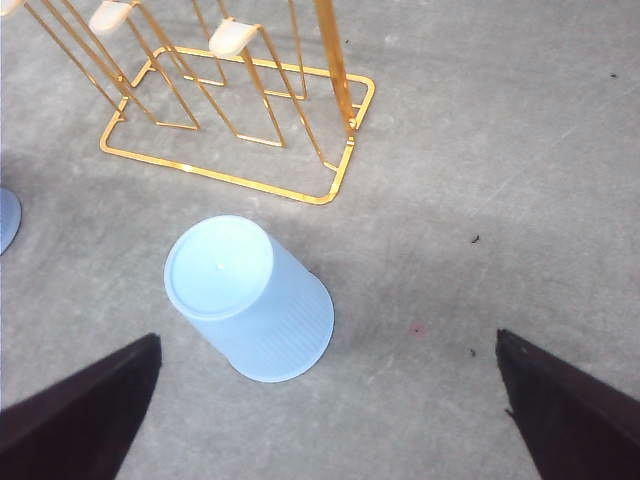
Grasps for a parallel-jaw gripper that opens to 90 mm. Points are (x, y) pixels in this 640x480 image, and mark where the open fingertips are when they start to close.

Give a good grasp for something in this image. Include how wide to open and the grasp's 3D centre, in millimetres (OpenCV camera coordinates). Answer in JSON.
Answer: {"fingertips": [[193, 354], [303, 243]], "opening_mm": 83, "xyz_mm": [-43, 32, 248]}

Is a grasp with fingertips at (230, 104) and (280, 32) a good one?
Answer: Yes

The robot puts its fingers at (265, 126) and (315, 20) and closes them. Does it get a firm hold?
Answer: No

